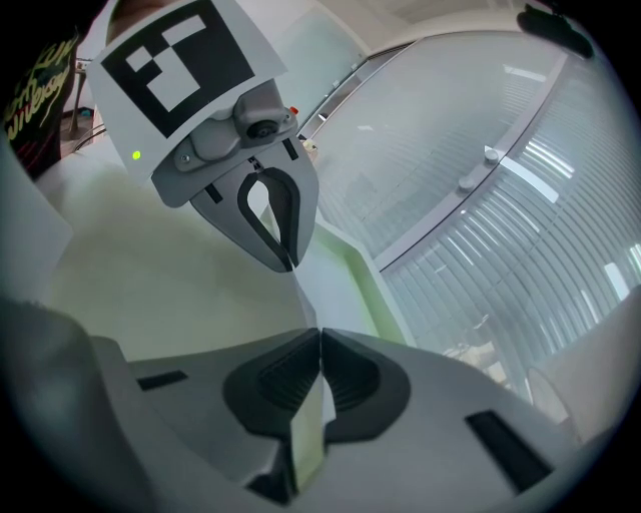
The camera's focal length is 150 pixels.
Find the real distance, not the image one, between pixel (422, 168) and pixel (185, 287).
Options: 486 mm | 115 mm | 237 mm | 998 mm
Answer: 486 mm
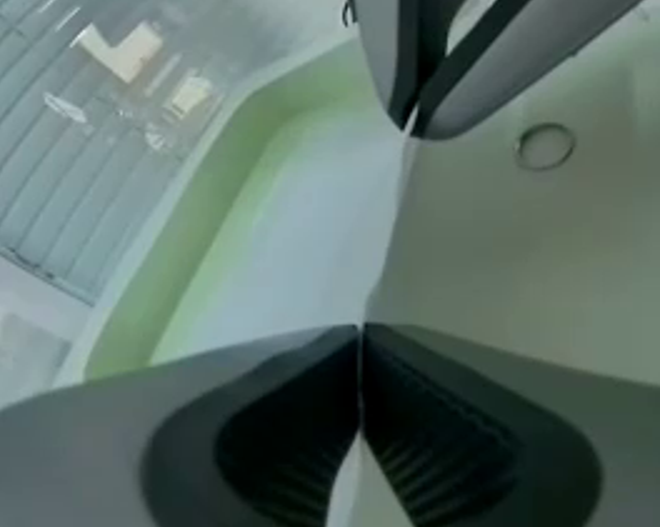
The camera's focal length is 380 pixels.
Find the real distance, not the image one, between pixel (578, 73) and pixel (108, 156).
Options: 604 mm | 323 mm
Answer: 323 mm
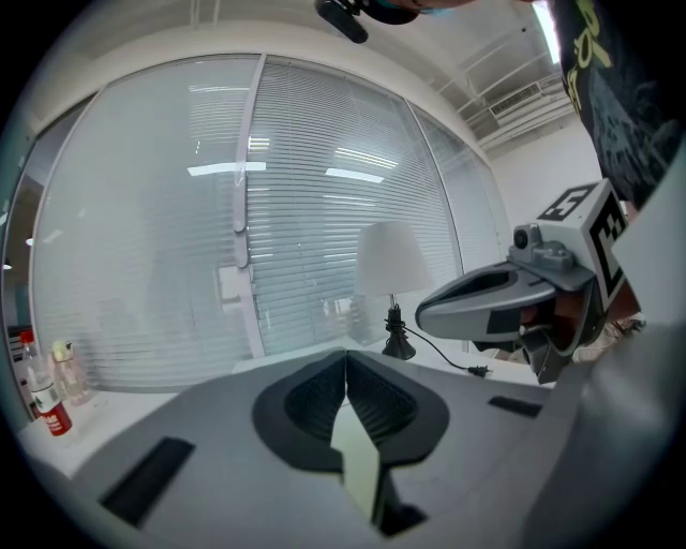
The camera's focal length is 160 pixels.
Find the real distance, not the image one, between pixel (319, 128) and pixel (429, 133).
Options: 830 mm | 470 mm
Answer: 830 mm
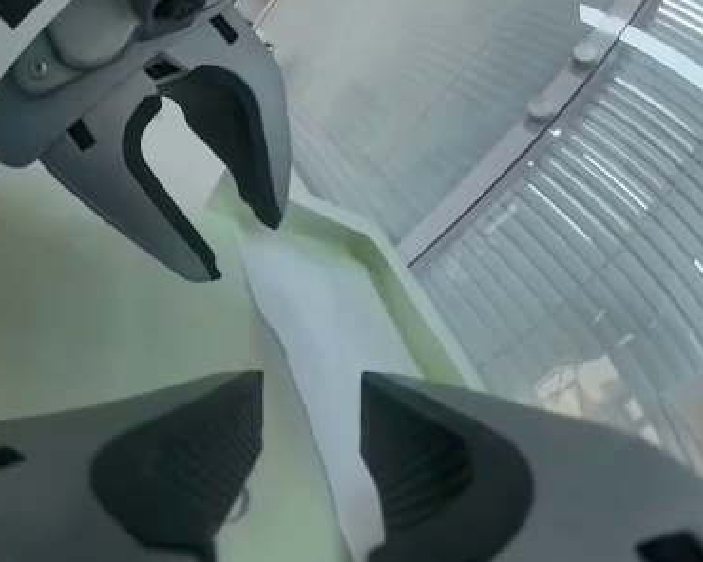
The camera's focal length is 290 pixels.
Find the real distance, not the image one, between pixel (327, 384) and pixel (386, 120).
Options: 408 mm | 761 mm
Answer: 408 mm
